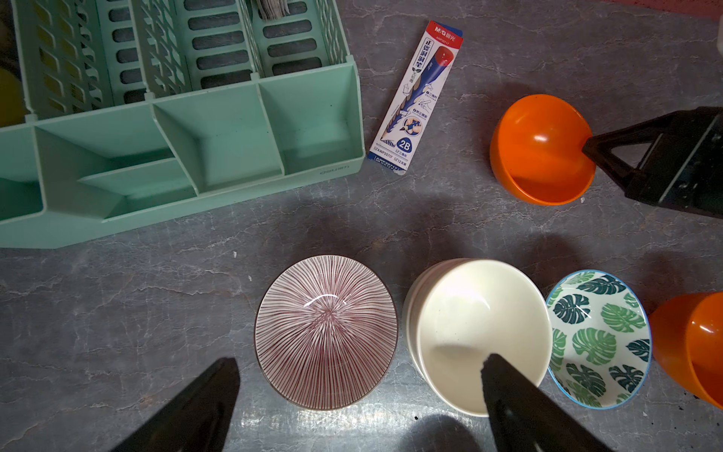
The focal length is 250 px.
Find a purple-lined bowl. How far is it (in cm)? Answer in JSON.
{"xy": [327, 332], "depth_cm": 24.4}
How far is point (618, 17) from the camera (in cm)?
36.5
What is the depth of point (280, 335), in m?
0.221
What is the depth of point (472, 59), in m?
0.331
